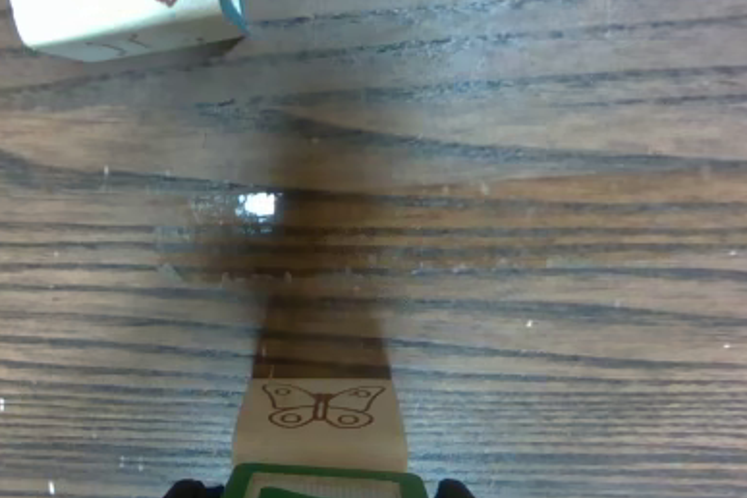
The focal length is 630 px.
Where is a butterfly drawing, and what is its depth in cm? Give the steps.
Pixel: (302, 408)
Edge pixels: (273, 405), (371, 405)
Apparent size = 371 - 273 = 98 px
Physical size: about 1.8 cm
Distance from the camera = focal length * physical size / apparent size = 630 * 1.8 / 98 = 11.6 cm
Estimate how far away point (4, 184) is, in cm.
12.6
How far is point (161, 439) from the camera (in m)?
0.140
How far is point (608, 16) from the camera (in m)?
0.113
